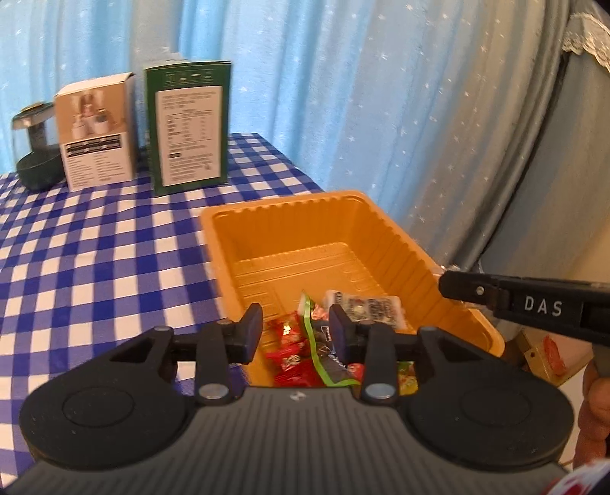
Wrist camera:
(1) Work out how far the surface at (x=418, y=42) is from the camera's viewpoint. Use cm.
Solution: 60 centimeters.
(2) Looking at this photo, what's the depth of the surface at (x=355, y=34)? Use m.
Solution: 0.58 meters.
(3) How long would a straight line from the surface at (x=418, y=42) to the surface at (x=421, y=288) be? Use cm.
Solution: 72 centimeters.
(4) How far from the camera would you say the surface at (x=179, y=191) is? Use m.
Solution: 0.43 meters.
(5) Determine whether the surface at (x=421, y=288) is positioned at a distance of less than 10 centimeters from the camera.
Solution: Nope.
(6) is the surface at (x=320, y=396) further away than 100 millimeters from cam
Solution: Nope.
